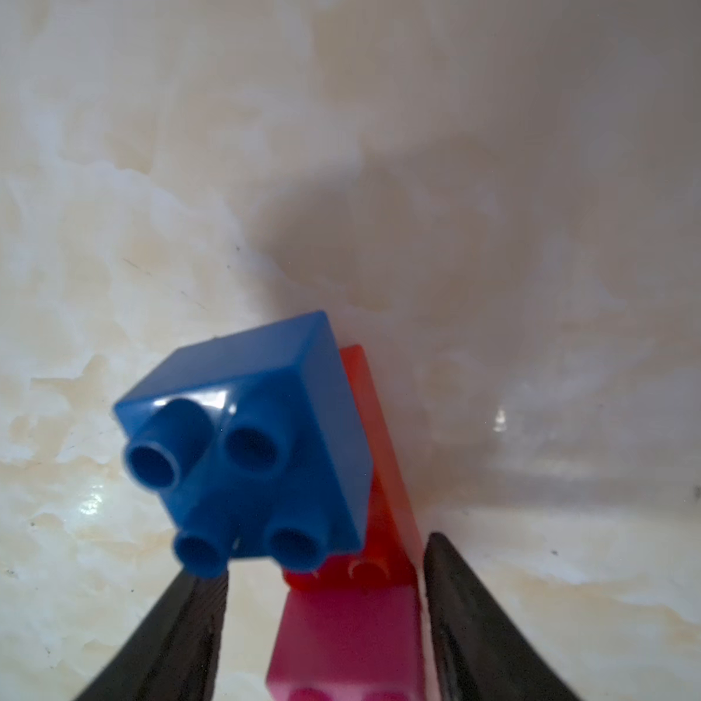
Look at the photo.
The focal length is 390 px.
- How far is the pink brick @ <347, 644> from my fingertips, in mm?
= 16
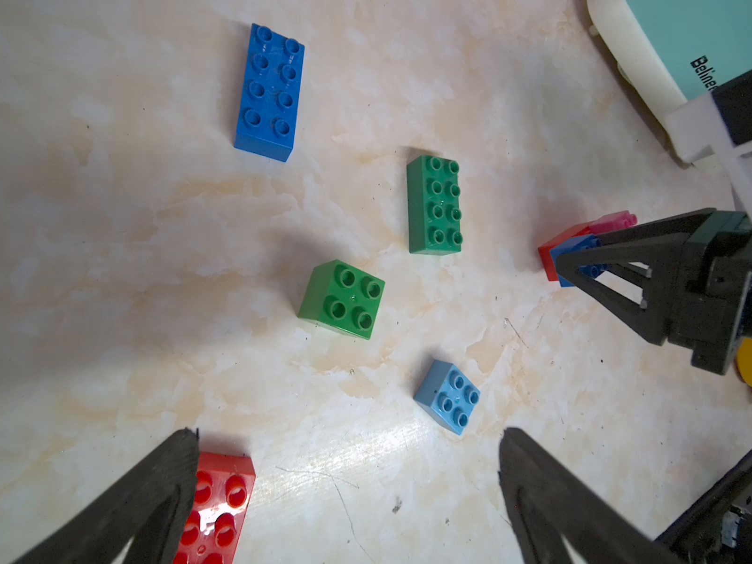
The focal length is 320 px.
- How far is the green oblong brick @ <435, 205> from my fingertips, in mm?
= 164
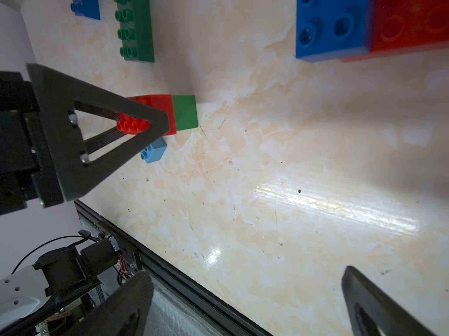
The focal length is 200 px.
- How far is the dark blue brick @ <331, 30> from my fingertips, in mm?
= 115
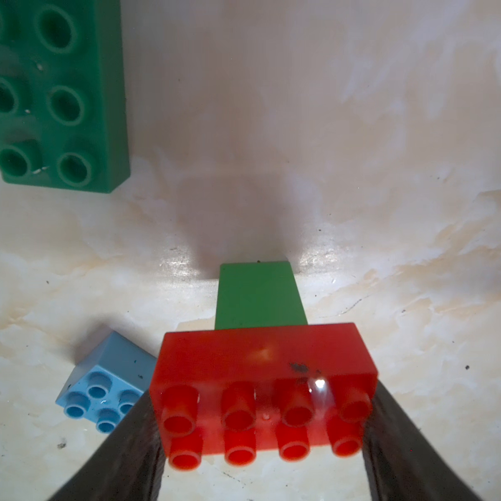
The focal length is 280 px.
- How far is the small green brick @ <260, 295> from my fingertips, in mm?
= 34
